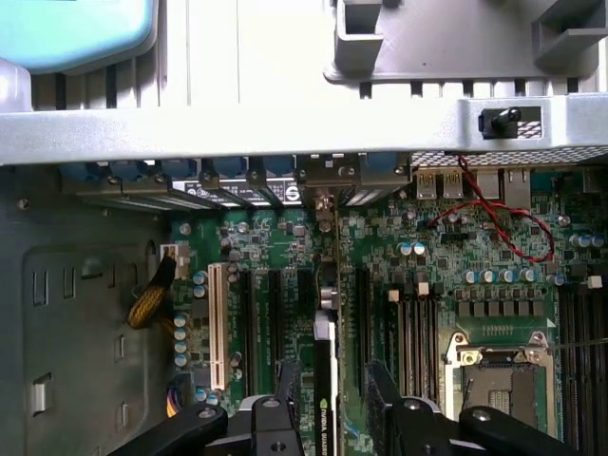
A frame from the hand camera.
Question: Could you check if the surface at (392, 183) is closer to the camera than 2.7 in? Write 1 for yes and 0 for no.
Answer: 0

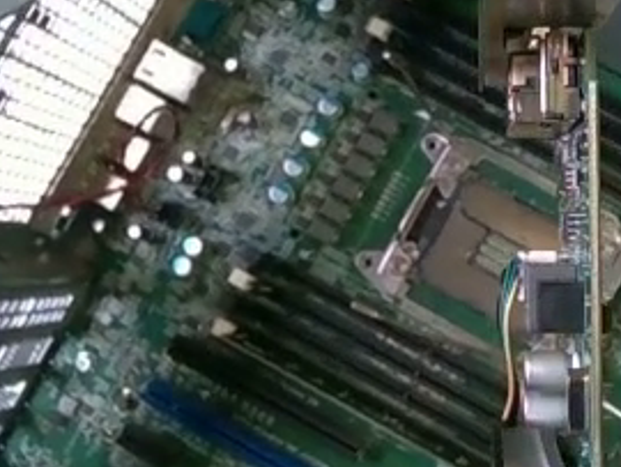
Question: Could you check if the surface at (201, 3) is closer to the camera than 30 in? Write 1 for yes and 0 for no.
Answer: 1

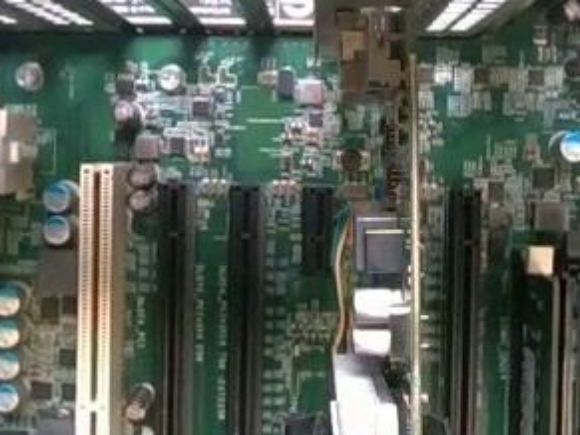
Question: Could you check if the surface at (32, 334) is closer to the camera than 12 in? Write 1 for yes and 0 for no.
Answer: 1

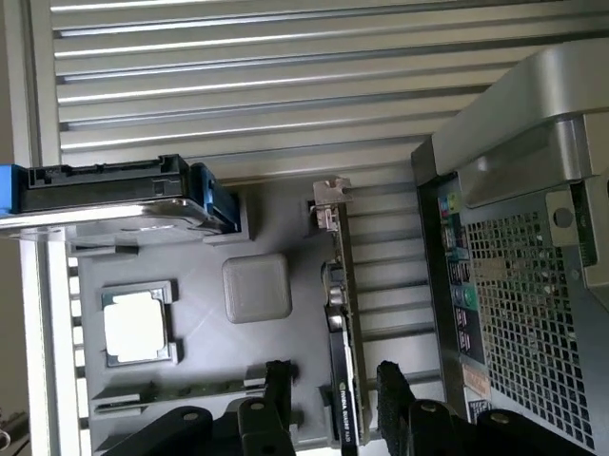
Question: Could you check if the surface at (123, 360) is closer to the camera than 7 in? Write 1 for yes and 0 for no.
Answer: 0

